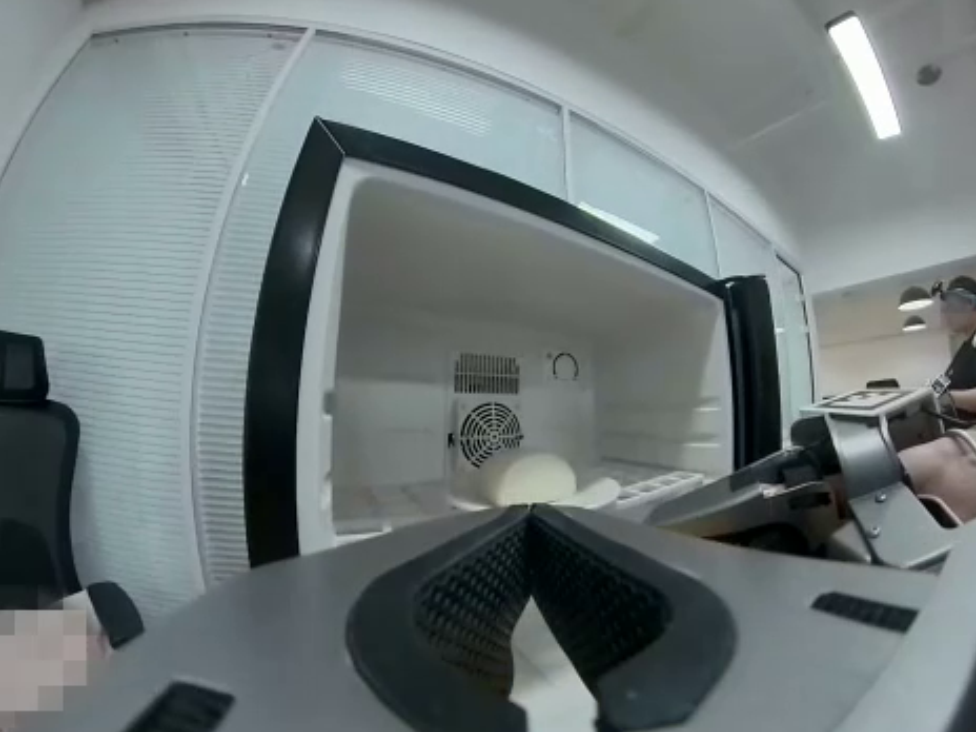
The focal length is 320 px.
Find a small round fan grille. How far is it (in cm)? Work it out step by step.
Location: (491, 430)
Edges: (461, 445), (516, 416)
Apparent size = sqrt((516 - 461)**2 + (445 - 416)**2) = 62 px
Physical size ~ 7.5 cm
Depth = focal length * physical size / apparent size = 320 * 7.5 / 62 = 38.7 cm
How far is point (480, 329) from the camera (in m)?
0.373
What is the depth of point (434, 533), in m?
0.085
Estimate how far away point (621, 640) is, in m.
0.062
